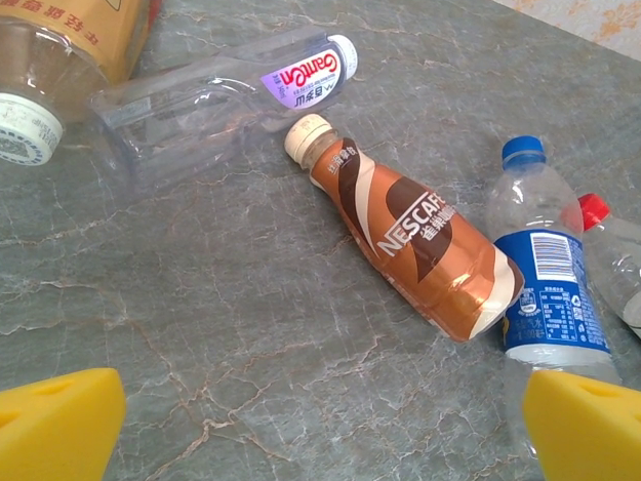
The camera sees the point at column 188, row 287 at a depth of 8.4 inches.
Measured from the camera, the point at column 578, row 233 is 10.9 inches away.
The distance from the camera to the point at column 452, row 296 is 8.3 inches.
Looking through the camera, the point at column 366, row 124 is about 12.5 inches away.
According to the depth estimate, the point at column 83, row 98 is 7.6 inches from the camera.
